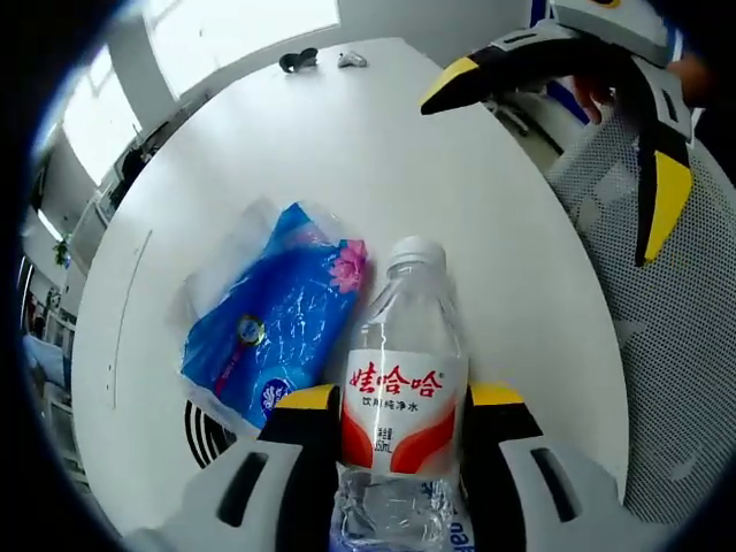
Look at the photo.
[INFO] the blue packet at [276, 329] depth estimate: 125 mm
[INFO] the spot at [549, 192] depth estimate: 191 mm
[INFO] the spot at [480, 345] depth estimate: 139 mm
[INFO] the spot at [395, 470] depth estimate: 68 mm
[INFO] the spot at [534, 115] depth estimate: 1473 mm
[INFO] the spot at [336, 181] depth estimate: 217 mm
